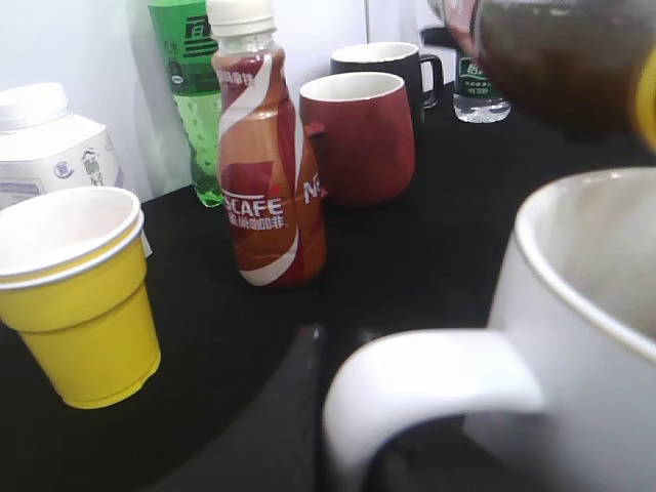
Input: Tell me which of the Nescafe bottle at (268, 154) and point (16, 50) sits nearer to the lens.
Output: Nescafe bottle at (268, 154)
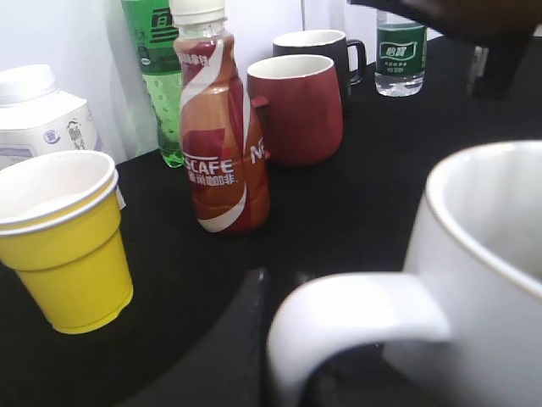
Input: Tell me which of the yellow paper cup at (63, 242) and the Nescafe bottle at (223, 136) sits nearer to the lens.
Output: yellow paper cup
